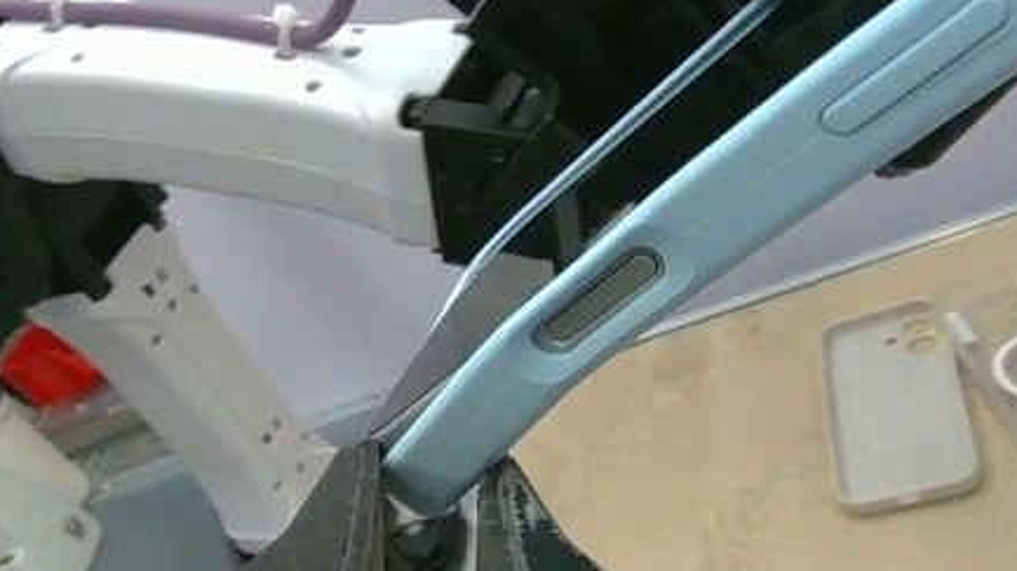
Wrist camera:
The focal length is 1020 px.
will need to grip the phone case @ (x=900, y=426), how wide is it
Report lengths in m. Answer: Maybe 0.075 meters.
